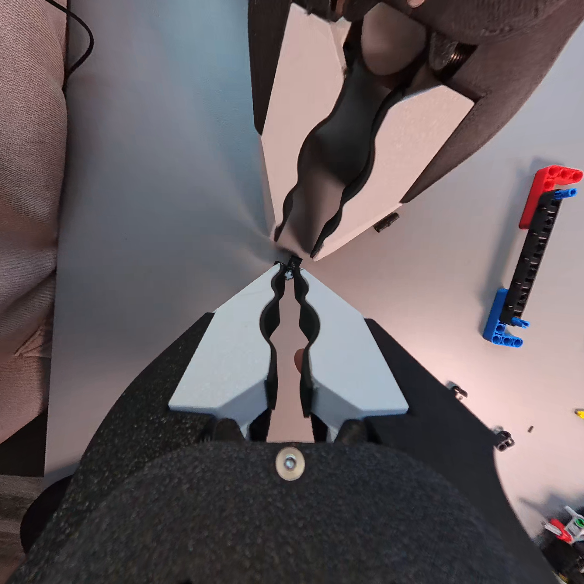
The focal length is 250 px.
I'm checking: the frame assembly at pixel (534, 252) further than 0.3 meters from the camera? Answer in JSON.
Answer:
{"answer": false}
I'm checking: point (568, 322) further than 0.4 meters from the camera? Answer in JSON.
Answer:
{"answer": false}
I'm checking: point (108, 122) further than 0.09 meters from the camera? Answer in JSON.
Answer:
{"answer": true}
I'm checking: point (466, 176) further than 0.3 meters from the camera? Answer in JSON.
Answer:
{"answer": false}
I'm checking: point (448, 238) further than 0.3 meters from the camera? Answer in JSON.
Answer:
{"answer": false}
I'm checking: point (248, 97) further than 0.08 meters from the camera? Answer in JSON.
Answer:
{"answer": true}
